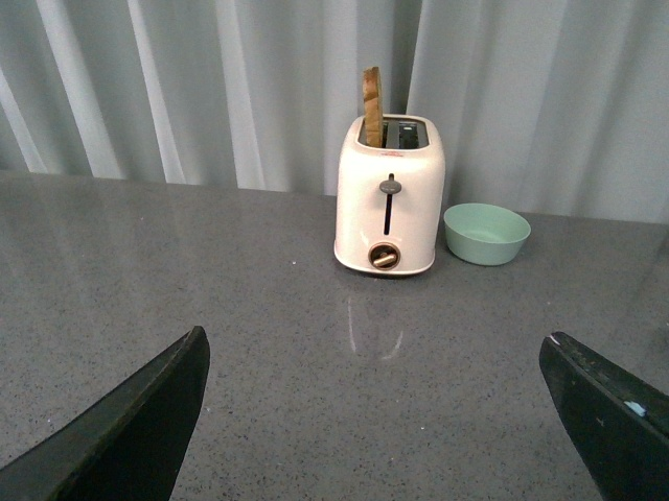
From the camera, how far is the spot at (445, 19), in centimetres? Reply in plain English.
The spot at (445, 19) appears at a camera distance of 58.5 cm.

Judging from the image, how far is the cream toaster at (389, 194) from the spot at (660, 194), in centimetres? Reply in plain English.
The real-world distance between the cream toaster at (389, 194) and the spot at (660, 194) is approximately 52.8 cm.

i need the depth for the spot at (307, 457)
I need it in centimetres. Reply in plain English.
From the viewpoint of this photo, the spot at (307, 457) is 33.2 cm away.

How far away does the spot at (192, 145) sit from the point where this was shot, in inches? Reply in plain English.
Measured from the camera, the spot at (192, 145) is 30.4 in away.

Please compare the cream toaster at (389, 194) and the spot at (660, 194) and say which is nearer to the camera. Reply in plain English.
Measured from the camera, the closer of the cream toaster at (389, 194) and the spot at (660, 194) is the cream toaster at (389, 194).

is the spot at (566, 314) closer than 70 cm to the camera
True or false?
True

